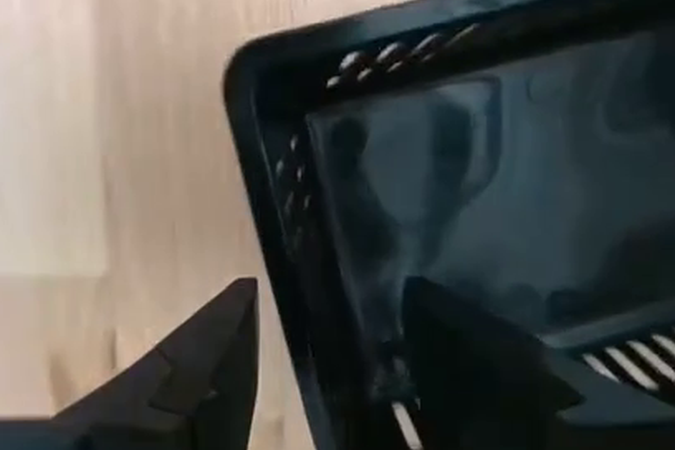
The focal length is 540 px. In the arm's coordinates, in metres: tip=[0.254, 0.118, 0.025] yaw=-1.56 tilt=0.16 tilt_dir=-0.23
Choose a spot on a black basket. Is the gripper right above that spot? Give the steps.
Black basket: at (525, 146)
Going straight down, the gripper lands at: (318, 255)
Error right in the picture: about 0.057 m
Error up in the picture: about 0.030 m
Picture right, in the arm's axes = (cos(yaw), sin(yaw)) = (cos(-1.56), sin(-1.56)) = (0.011, -1.000)
Picture up, in the arm's axes = (-sin(yaw), cos(yaw)) = (1.000, 0.011)
Move = error right * picture right + error up * picture up = 0.057 * (0.011, -1.000) + 0.030 * (1.000, 0.011) = (0.031, -0.057) m
Target = tip + move = (0.254, 0.118) + (0.031, -0.057) = (0.285, 0.061) m
Length of the move = sqrt(0.031^2 + (-0.057)^2) = 0.065 m
Lined up (within 0.02 m)? 0.065 >= 0.02, so no
